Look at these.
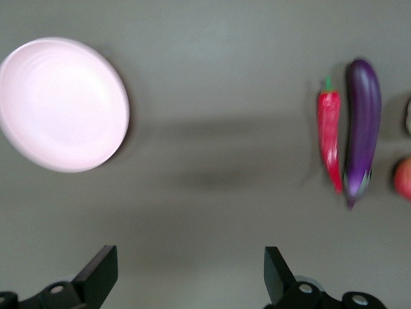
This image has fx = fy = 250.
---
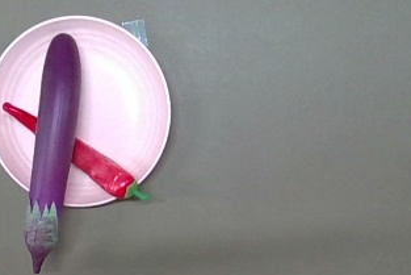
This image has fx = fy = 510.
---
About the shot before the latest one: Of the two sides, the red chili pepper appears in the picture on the right.
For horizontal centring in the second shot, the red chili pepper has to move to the right.
